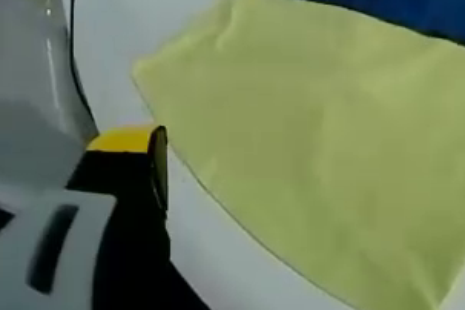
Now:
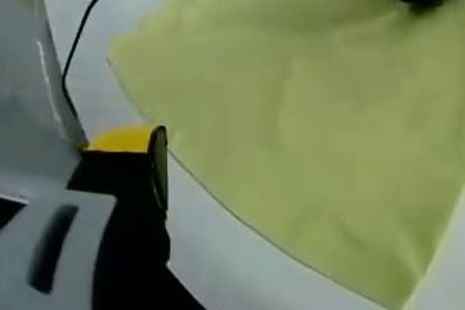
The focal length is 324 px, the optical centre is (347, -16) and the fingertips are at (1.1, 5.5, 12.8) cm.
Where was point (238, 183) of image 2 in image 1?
[265, 214]
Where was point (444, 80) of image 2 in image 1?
out of view
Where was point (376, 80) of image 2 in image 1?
[403, 127]
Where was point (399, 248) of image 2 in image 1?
[418, 281]
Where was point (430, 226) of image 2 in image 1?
[448, 263]
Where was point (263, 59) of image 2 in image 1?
[293, 96]
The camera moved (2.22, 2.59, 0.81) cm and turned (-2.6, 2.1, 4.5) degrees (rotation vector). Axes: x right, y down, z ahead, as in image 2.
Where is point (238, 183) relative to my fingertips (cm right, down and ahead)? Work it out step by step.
Match in image 1: (265, 214)
Lens distortion: too large to triangulate
Depth by eye ≈ 17.6 cm
Right of the camera ≈ -7.2 cm
Down from the camera ≈ 13.2 cm
From the fingertips = (right, down, depth) − fingertips = (-7.2, 13.2, 17.6) − (1.1, 5.5, 12.8) = (-8.3, 7.7, 4.8) cm
If I closed now, would that point be between the fingertips? no
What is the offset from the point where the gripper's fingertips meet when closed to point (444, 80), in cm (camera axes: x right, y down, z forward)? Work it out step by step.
Match in image 1: out of view, so can't triangulate
Depth by eye ≈ 20.9 cm
Right of the camera ≈ 6.6 cm
Down from the camera ≈ 6.6 cm
From the fingertips = (right, down, depth) − fingertips = (6.6, 6.6, 20.9) − (1.1, 5.5, 12.8) = (5.5, 1.1, 8.1) cm
If I closed now, would that point be between the fingertips? no
